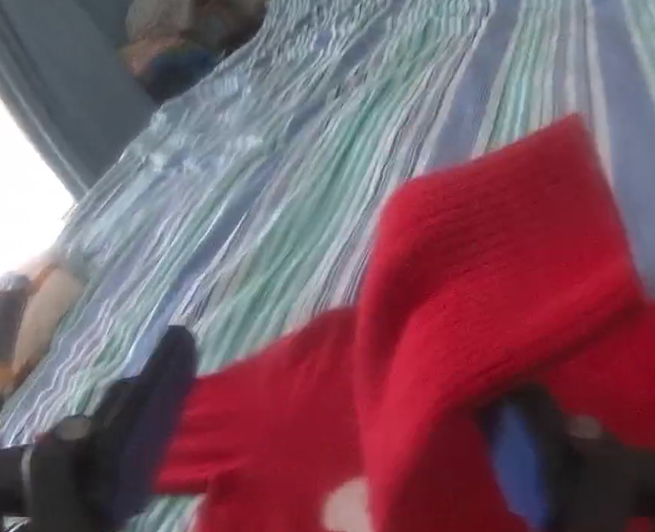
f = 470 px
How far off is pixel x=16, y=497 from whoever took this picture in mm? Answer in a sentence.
Seen from the camera, pixel x=16, y=497 lies at a depth of 67 millimetres.
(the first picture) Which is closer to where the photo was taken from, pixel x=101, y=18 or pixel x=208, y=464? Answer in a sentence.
Between pixel x=101, y=18 and pixel x=208, y=464, the one more in the foreground is pixel x=208, y=464.
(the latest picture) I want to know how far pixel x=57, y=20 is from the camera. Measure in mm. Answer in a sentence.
The z-distance from the camera to pixel x=57, y=20 is 1505 millimetres.
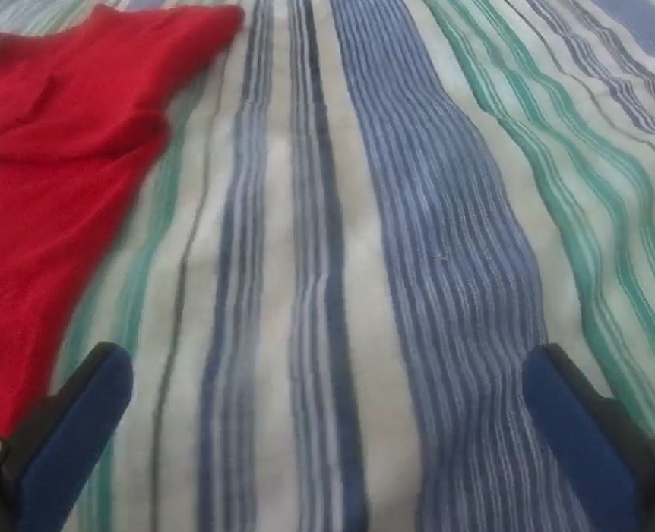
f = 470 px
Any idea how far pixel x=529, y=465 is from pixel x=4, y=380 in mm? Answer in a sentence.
In the real scene, pixel x=529, y=465 and pixel x=4, y=380 are separated by 170 millimetres, point to point.
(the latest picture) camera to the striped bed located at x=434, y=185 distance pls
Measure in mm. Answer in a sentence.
The estimated depth of the striped bed located at x=434, y=185 from the camera is 183 millimetres.
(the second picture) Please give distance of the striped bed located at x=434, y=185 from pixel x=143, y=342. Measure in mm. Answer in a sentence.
A string stretched from the striped bed located at x=434, y=185 to pixel x=143, y=342 would measure 125 millimetres.
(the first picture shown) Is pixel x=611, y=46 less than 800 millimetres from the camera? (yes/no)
yes
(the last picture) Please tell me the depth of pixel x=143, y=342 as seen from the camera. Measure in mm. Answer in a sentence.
Relative to the camera, pixel x=143, y=342 sits at a depth of 151 millimetres.
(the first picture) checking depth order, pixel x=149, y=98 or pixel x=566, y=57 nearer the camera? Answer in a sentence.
Checking pixel x=149, y=98 against pixel x=566, y=57, the one with less depth is pixel x=566, y=57.
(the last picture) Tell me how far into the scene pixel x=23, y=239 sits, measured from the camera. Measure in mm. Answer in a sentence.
From where the picture was taken, pixel x=23, y=239 is about 181 millimetres away.
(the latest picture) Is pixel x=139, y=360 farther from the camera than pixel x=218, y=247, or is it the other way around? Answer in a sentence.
Checking pixel x=139, y=360 against pixel x=218, y=247, the farther from the camera turns out to be pixel x=218, y=247.
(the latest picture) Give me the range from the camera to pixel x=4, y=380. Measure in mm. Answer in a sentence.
By my estimate, pixel x=4, y=380 is 133 millimetres from the camera.
